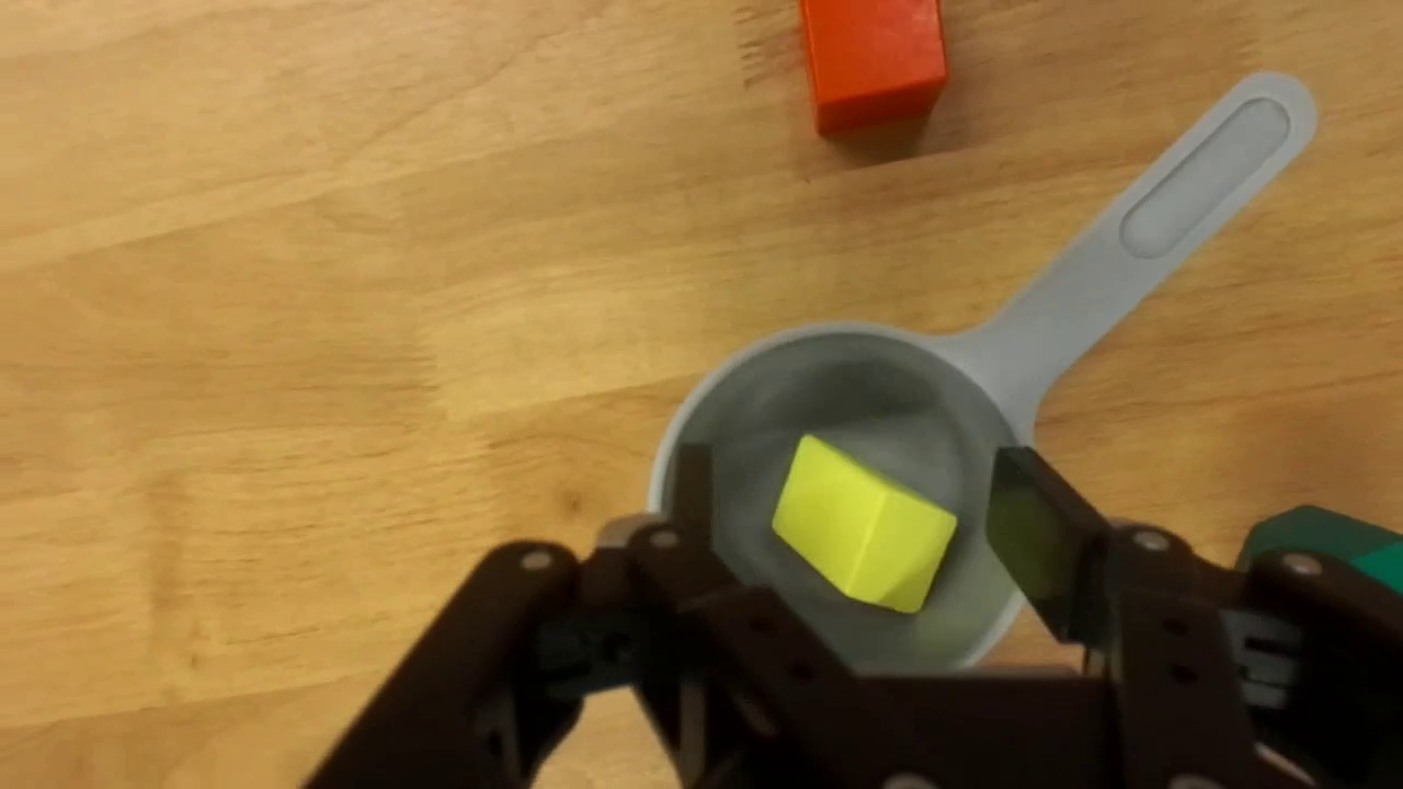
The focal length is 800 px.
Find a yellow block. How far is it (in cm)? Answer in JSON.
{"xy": [864, 530], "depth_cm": 18.0}
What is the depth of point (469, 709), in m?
0.087
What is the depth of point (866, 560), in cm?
18.0
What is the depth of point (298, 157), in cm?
25.1
